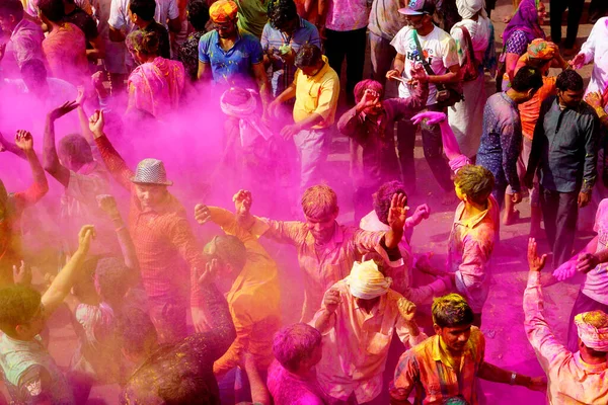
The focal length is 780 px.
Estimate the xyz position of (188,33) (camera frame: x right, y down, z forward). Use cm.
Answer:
(-141, -207, 953)

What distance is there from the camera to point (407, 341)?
498 cm

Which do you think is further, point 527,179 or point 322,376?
point 527,179

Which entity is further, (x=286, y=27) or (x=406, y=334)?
(x=286, y=27)

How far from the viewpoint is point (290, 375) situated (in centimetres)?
463

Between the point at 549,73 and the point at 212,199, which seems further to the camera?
the point at 549,73

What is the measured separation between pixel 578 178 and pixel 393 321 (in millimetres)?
2553

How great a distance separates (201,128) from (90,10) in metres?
2.51

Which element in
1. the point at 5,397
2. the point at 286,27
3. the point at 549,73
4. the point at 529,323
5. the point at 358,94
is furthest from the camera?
the point at 549,73

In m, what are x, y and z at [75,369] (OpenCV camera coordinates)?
(-1.62, 1.18, 5.50)

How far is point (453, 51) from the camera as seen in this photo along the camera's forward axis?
770 centimetres

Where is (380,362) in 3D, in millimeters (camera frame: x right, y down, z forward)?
(510, 1071, 5184)

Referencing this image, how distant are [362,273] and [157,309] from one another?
6.22ft

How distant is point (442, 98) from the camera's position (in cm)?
783

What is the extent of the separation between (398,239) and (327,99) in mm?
2476

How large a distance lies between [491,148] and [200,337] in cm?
351

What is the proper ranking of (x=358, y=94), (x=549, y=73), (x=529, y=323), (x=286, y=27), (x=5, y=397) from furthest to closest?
1. (x=549, y=73)
2. (x=286, y=27)
3. (x=358, y=94)
4. (x=5, y=397)
5. (x=529, y=323)

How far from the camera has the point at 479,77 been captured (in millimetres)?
8312

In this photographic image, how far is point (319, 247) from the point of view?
550 cm

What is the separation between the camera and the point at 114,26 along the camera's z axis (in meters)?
8.88

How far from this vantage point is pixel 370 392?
5.23 meters

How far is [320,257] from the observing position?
18.1 feet

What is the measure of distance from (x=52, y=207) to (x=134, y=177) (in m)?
1.88
